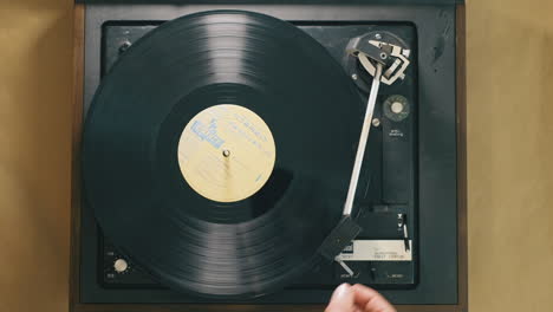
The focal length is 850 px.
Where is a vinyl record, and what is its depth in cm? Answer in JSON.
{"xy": [222, 153], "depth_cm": 90.4}
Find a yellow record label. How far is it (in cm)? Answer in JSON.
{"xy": [226, 153], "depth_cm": 90.1}
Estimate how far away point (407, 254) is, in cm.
92.0
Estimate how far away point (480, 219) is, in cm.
101.5
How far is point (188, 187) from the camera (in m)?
0.899
